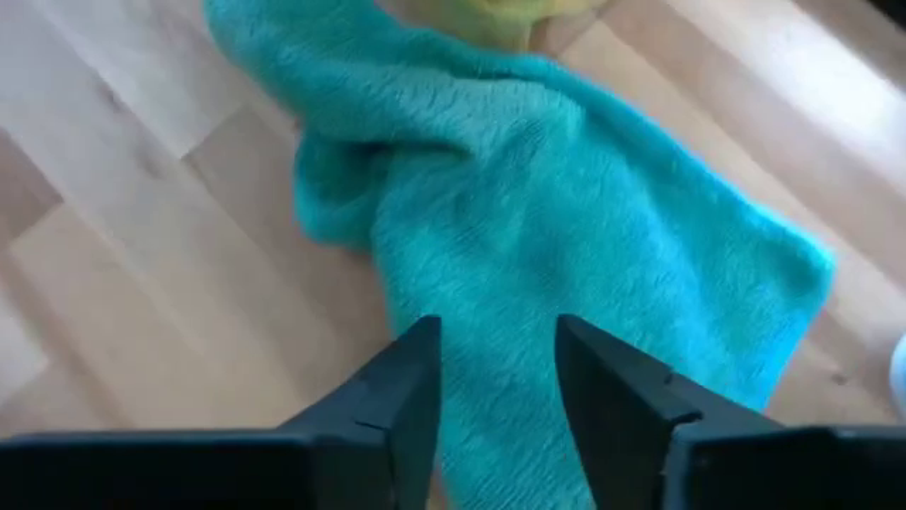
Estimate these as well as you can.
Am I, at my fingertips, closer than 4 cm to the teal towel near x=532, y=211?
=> No
